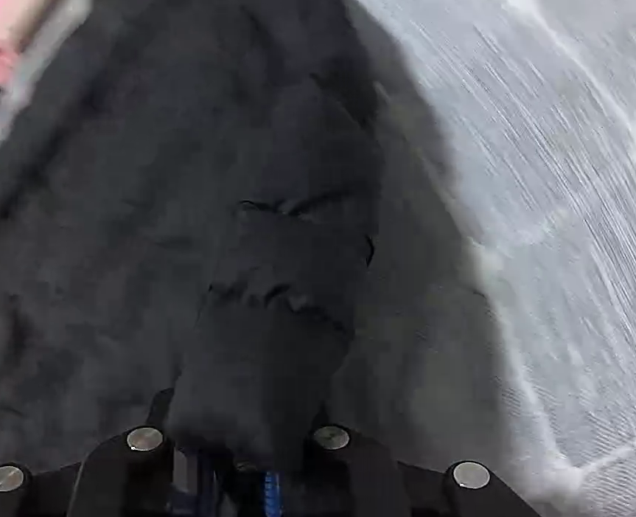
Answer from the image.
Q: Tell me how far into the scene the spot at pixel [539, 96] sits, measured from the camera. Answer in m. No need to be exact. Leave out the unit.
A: 0.14
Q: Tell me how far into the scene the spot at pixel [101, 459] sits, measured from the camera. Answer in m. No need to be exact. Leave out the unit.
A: 0.07
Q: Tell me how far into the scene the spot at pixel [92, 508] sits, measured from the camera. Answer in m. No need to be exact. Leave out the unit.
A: 0.06
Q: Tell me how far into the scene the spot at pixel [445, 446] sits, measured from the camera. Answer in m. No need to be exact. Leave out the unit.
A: 0.14
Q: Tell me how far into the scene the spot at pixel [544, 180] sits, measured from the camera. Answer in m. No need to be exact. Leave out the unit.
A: 0.14
